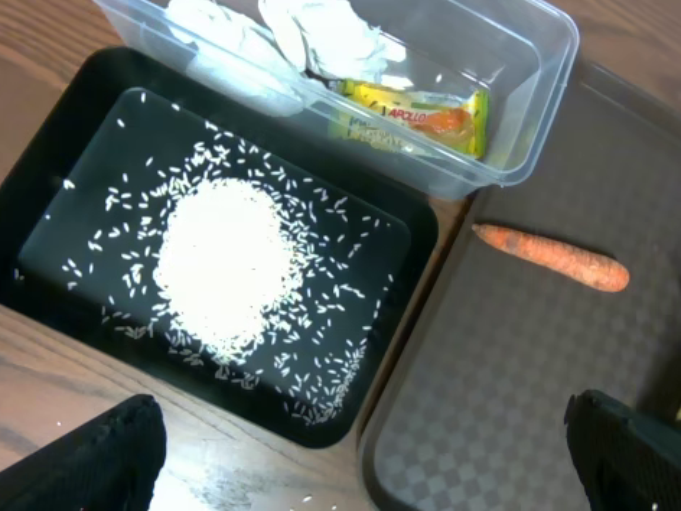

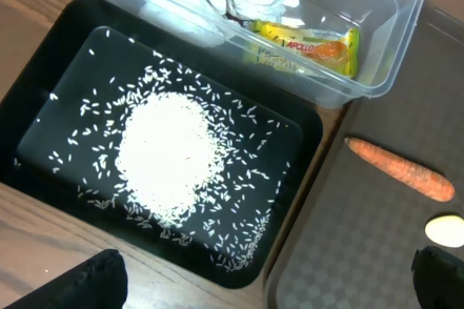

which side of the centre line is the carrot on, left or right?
right
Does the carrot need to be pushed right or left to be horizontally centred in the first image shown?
left
